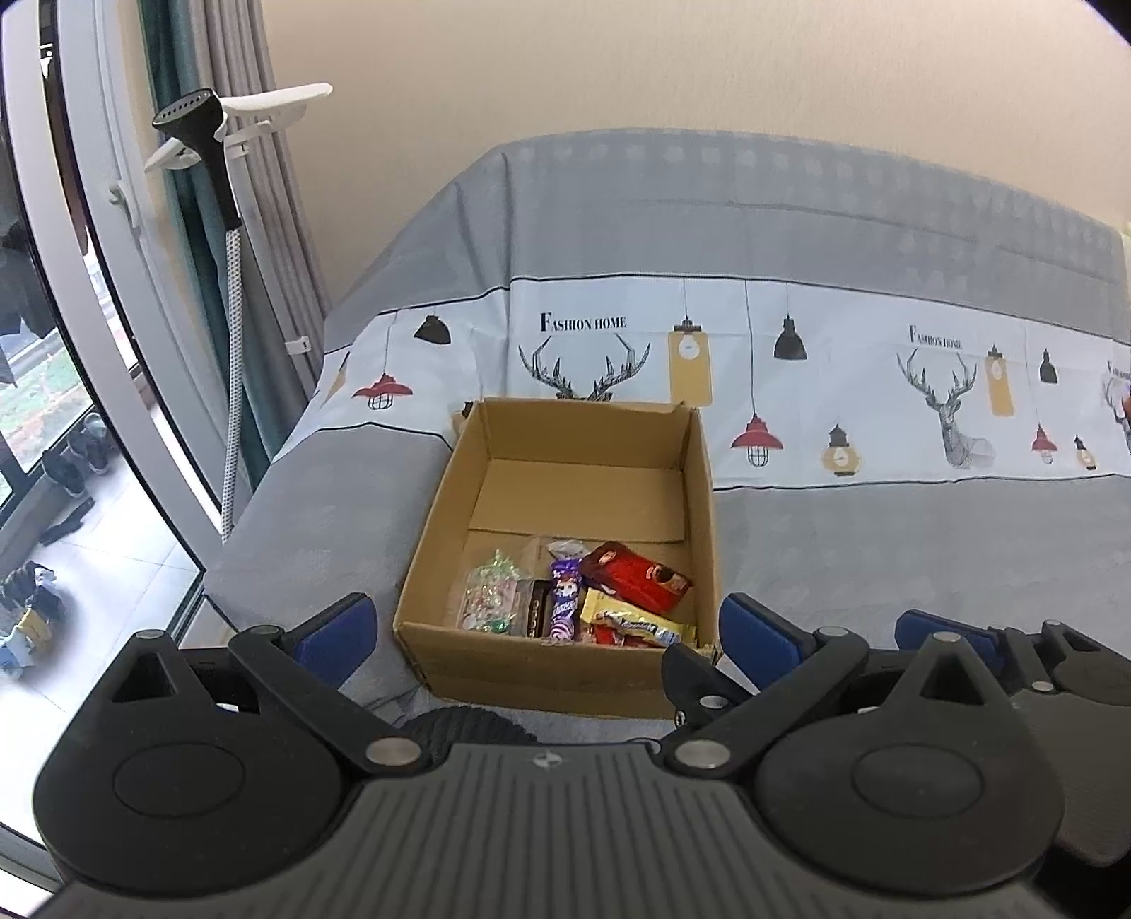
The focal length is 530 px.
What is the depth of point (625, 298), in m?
0.744
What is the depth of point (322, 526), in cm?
49.0
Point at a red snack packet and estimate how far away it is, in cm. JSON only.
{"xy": [626, 575], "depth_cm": 56.8}
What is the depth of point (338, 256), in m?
1.046
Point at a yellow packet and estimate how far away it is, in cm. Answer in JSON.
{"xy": [602, 611], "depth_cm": 50.5}
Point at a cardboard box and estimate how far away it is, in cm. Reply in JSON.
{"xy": [594, 473], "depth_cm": 69.8}
